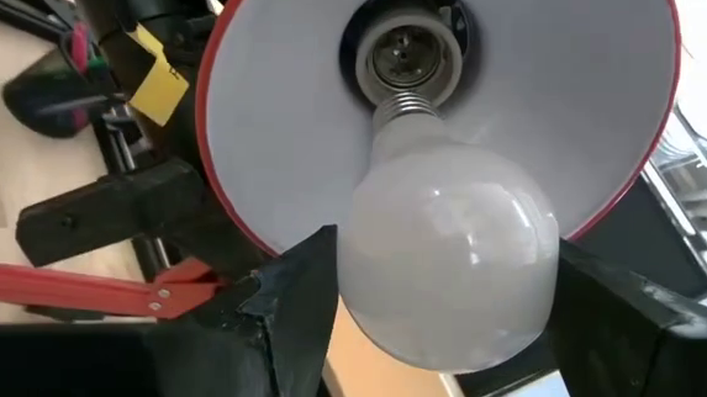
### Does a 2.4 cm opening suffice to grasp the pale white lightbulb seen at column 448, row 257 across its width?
No

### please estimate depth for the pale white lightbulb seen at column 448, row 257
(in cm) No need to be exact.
That's 8 cm.

